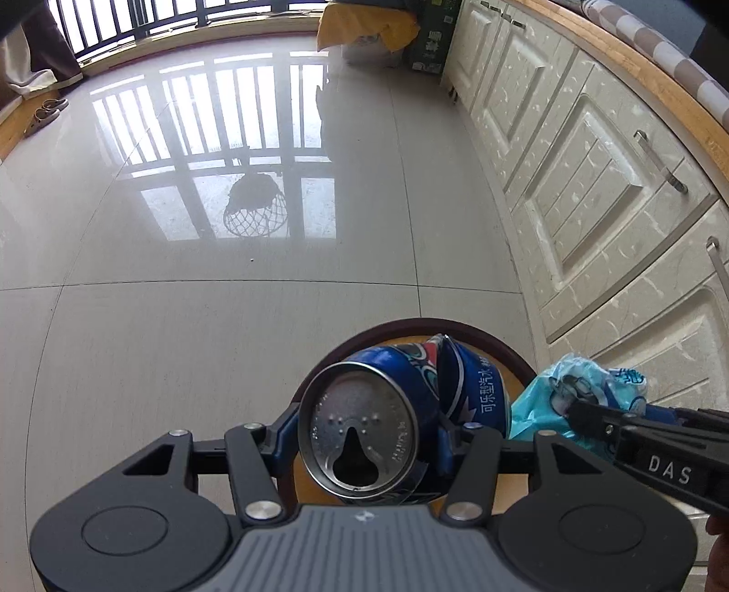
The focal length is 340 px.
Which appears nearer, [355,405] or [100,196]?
[355,405]

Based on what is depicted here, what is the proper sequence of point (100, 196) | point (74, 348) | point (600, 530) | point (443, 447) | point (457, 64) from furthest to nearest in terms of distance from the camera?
1. point (457, 64)
2. point (100, 196)
3. point (74, 348)
4. point (443, 447)
5. point (600, 530)

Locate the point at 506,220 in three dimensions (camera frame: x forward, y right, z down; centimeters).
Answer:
(69.3, 32.4, -25.5)

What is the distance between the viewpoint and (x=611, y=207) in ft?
1.130

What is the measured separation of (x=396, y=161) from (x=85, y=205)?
86.4 centimetres

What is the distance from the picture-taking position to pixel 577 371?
178 mm

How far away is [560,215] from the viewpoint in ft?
1.527

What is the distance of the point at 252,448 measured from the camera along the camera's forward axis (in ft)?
0.291

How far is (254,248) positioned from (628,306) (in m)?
0.636

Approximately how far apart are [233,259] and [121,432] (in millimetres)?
388

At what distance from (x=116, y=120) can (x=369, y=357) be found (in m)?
1.427

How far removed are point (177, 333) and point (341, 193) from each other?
0.453 metres

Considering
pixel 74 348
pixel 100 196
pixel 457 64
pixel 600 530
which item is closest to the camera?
pixel 600 530

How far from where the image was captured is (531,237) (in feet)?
1.852

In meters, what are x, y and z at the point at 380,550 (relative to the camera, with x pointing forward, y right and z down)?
(0.050, 0.003, 0.038)

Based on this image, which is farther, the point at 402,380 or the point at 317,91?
the point at 317,91

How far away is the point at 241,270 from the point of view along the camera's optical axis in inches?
24.03

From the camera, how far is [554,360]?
491mm

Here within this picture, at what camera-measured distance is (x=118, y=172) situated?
71.2 centimetres

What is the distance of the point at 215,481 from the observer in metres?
0.455

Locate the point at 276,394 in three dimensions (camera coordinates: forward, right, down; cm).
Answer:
(52.3, -13.8, 9.8)

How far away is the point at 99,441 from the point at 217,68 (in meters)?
1.422

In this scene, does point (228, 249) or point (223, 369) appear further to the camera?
point (228, 249)
